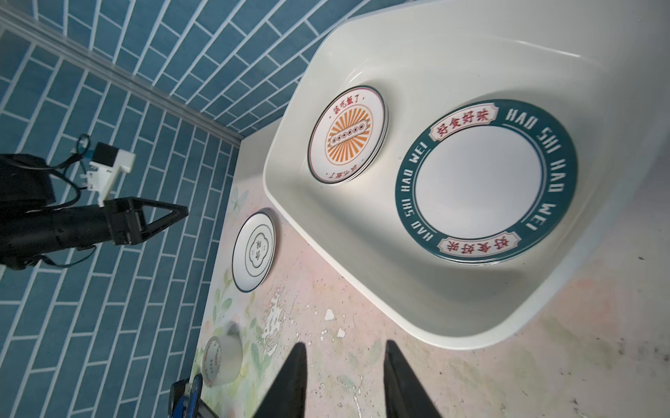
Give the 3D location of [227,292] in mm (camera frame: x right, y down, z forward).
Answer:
(-299, 183, 624)

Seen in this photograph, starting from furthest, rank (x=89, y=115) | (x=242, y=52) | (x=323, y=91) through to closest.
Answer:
(x=89, y=115) → (x=242, y=52) → (x=323, y=91)

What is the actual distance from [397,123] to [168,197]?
26.34 inches

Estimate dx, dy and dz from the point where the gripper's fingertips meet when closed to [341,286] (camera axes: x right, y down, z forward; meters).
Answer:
(0.003, 0.054, 0.296)

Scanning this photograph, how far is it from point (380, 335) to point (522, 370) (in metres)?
0.158

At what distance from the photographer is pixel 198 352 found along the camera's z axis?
25.47 inches

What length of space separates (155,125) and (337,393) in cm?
78.6

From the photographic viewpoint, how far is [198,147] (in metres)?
0.756

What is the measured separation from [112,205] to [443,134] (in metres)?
0.475

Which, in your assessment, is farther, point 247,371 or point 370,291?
point 247,371

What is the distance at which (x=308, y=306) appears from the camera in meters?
0.427

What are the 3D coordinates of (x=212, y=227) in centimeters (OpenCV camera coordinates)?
(-42.0, 2.7, 77.3)

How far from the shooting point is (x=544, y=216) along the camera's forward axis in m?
0.232

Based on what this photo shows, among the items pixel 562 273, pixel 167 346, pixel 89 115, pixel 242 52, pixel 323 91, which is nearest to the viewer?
pixel 562 273

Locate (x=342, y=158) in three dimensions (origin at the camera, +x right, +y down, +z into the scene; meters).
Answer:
(0.004, -0.102, 0.431)

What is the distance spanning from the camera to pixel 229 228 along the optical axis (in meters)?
0.704

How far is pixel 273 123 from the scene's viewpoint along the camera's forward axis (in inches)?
26.83

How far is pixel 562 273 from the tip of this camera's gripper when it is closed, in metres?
0.169

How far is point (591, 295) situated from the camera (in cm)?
21.3

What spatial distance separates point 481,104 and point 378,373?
349mm

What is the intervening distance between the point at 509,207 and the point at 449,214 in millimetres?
61

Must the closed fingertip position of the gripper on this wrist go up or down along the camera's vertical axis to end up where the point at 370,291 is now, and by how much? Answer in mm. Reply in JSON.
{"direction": "down", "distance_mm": 22}

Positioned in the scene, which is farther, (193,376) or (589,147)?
(193,376)

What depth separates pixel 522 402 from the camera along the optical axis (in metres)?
0.225

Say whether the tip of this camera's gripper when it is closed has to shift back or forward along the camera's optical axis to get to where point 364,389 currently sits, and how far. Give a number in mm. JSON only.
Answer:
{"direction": "back", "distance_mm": 26}

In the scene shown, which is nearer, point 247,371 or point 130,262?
point 247,371

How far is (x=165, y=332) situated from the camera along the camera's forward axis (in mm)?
659
